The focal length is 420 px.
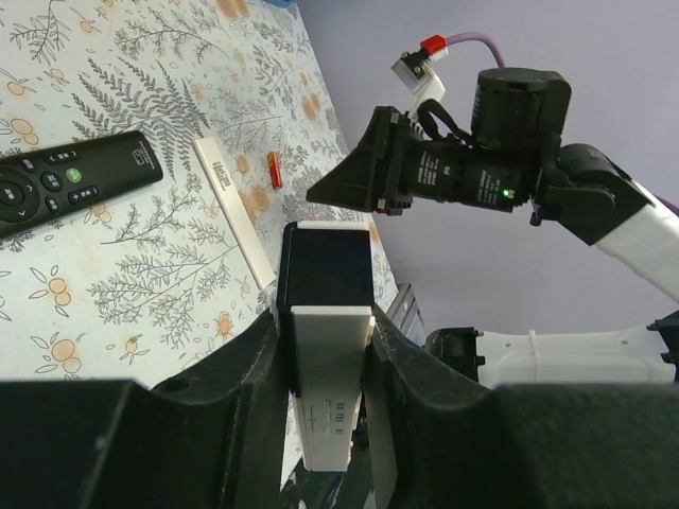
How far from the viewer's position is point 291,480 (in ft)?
1.23

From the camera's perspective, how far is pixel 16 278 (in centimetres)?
21.7

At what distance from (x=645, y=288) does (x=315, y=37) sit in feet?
2.32

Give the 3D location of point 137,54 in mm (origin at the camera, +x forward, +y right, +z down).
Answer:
(337, -159, -167)

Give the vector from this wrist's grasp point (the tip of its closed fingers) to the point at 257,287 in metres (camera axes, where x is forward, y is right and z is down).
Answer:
(0.252, -0.070, 0.010)

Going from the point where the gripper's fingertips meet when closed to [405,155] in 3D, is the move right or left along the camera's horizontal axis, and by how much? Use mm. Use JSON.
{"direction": "right", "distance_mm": 71}

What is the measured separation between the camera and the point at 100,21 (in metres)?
0.31

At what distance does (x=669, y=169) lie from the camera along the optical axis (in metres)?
0.62

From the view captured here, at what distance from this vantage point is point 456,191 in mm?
381

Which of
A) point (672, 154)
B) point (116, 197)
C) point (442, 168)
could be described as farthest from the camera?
point (672, 154)

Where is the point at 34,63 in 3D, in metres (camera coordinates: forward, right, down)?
(0.256, -0.185, -0.122)

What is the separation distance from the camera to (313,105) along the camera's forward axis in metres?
0.64

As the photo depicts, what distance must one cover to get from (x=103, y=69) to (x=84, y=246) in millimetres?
140

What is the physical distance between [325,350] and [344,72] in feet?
2.36

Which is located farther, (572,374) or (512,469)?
(572,374)

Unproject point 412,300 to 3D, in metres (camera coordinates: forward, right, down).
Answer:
(0.830, 0.161, 0.084)

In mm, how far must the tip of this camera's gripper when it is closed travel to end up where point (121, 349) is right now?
176

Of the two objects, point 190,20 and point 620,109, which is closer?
point 190,20

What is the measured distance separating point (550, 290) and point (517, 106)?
1.668ft

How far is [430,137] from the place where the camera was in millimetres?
405

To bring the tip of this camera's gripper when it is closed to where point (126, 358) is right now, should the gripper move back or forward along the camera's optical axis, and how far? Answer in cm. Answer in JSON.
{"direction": "forward", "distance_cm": 11.3}

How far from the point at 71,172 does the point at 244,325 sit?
0.607 feet

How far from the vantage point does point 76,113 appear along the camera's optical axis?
0.899 feet

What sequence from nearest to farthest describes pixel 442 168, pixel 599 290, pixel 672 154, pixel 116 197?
pixel 116 197
pixel 442 168
pixel 672 154
pixel 599 290

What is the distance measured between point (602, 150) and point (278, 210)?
521mm

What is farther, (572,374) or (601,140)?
(601,140)

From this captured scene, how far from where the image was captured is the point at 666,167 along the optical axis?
61.8 cm
